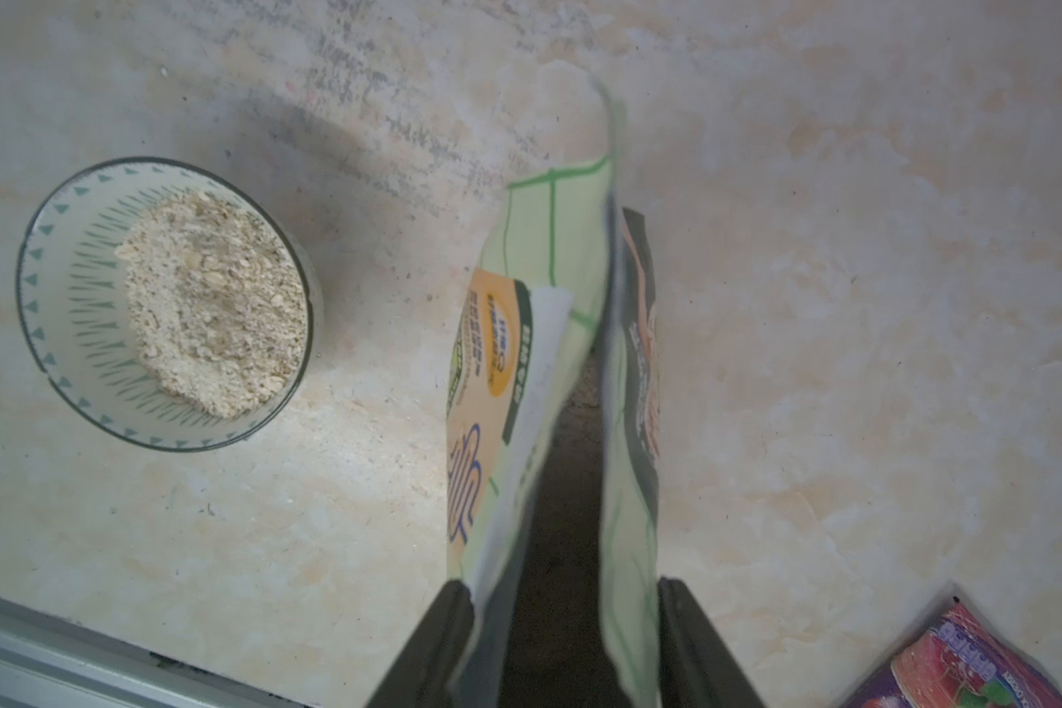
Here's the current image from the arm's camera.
**How much is the width of the oats (cm)? Round it.**
8cm

**Can you tell how far the breakfast bowl is from the camera (cm)? Round it.**
19cm

**Give the 3D distance separating the oats seen at (x=215, y=304) and the breakfast bowl seen at (x=52, y=296). Use cm. Round it.**
6cm

